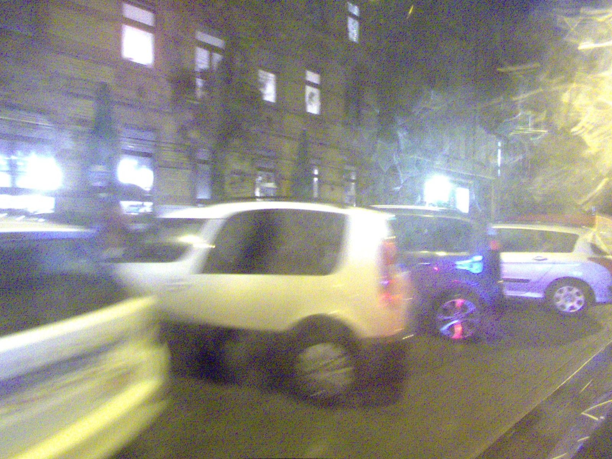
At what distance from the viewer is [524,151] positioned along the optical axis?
104ft

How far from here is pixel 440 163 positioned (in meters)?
22.3

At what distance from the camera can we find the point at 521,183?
94.7 ft

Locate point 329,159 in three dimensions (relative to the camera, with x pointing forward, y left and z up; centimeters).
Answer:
(1625, -98, 289)

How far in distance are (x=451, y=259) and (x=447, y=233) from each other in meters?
0.33

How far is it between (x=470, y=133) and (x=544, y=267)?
809 inches

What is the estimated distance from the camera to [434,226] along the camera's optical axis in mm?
5052

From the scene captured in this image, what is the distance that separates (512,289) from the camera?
6.81 meters

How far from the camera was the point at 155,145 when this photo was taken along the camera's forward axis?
448 inches

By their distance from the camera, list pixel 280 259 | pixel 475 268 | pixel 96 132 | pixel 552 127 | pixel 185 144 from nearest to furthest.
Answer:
1. pixel 280 259
2. pixel 475 268
3. pixel 96 132
4. pixel 185 144
5. pixel 552 127

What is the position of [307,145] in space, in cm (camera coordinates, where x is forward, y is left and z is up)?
(1537, -5, 326)

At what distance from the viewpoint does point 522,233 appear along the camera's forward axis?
6.84 meters

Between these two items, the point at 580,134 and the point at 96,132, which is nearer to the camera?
the point at 96,132

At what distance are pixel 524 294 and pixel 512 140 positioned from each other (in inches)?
1062

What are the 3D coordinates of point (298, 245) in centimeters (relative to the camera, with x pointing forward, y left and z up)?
(321, 7, -13)

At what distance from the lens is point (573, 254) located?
6.56 meters

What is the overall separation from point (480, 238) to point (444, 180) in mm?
19212

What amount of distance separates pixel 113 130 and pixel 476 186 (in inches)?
866

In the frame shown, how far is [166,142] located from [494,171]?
78.6ft

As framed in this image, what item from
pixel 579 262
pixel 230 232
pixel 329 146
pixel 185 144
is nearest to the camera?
pixel 230 232

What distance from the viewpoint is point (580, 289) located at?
6.53m

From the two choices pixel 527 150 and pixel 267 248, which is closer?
pixel 267 248

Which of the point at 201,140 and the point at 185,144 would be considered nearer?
the point at 201,140
